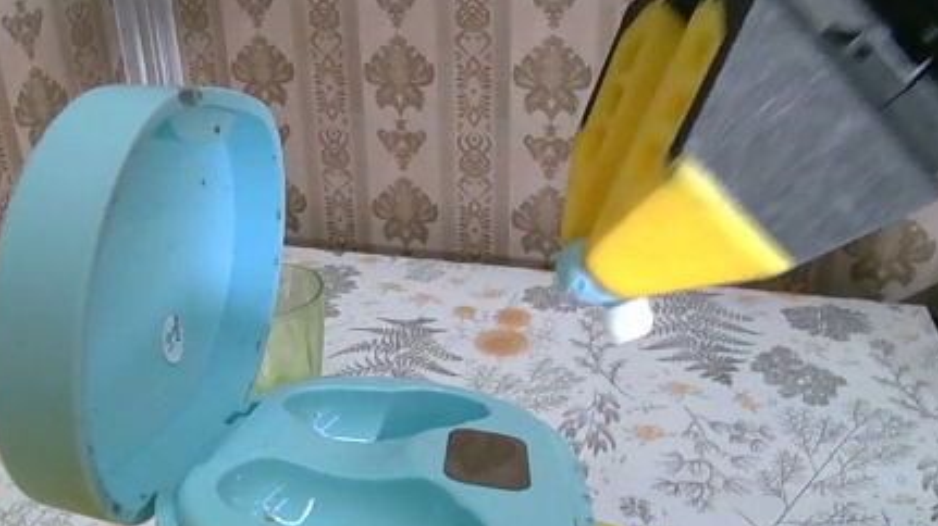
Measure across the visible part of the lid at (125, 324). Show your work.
Actual size ≈ 3.8 cm
Opposite edges: (88, 513), (173, 89)
Apparent size = √((173 − 88)² + (513 − 89)²) = 432 px
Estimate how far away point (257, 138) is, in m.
0.101
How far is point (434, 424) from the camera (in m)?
0.106
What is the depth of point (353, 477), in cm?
8.4
